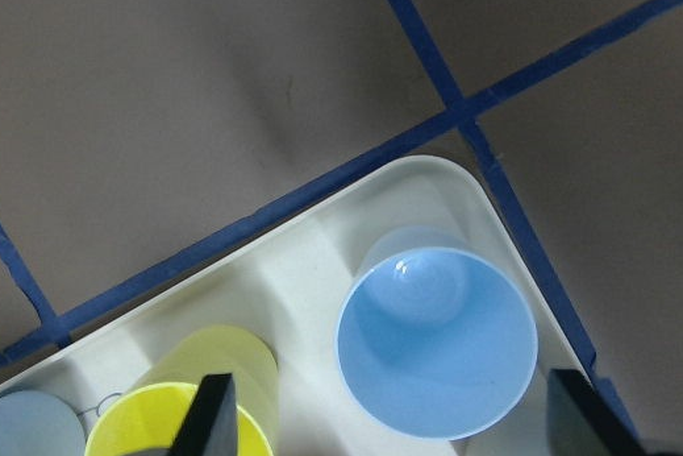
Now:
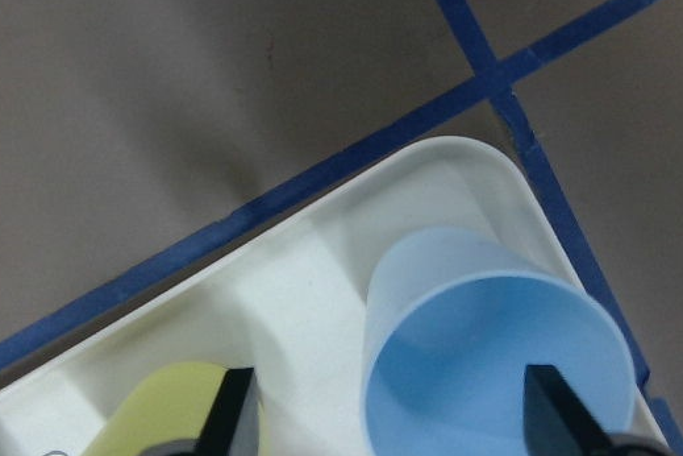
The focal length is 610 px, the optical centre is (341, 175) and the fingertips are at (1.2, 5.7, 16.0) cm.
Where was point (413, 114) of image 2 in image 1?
[397, 138]
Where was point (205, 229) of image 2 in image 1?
[237, 223]
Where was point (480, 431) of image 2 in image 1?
[441, 382]
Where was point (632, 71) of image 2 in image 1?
[573, 107]
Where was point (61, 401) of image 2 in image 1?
[123, 353]
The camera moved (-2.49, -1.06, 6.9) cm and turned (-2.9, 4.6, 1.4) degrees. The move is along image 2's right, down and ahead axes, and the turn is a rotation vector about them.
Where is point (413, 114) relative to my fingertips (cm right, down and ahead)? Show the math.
Match in image 1: (397, 138)
Lens distortion: small
With the camera's turn undone = (397, 138) rotated by (2.9, -4.6, -1.4) degrees = (347, 106)
Shift in x = 347 - 413 = -66 px
Pixels from centre = 347 - 341 = 6 px
Depth = (focal length * move right - pixels from centre * move ahead) / shift = (610 * (-2.49) - 6 * 6.9) / (-66) = (-1518.9 - 41.4) / (-66) = -1560.3 / (-66) = 23.6 cm
Right of the camera = (x - centre x) * depth / focal length = (413 - 341) * 23.6 / 610 = 2.8 cm
Down from the camera = (y - centre y) * depth / focal length = (114 - 175) * 23.6 / 610 = -2.4 cm
Offset = (right, down, depth) - fingertips = (2.8, -2.4, 23.6) - (1.2, 5.7, 16.0) = (1.6, -8.1, 7.6) cm
Between the fingers? no
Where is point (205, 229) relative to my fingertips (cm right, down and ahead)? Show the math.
Match in image 1: (237, 223)
Lens distortion: small
With the camera's turn undone = (237, 223) rotated by (2.9, -4.6, -1.4) degrees = (187, 196)
Shift in y = 196 - 229 = -33 px
Pixels from centre = 196 - 175 = 21 px
Depth = (focal length * move down - pixels from centre * move ahead) / shift = (610 * (-1.06) - 21 * 6.9) / (-33) = (-646.6 - 144.9) / (-33) = -791.5 / (-33) = 24.0 cm
Right of the camera = (x - centre x) * depth / focal length = (205 - 341) * 24.0 / 610 = -5.4 cm
Down from the camera = (y - centre y) * depth / focal length = (229 - 175) * 24.0 / 610 = 2.1 cm
Offset = (right, down, depth) - fingertips = (-5.4, 2.1, 24.0) - (1.2, 5.7, 16.0) = (-6.6, -3.6, 8.0) cm
Between the fingers? no
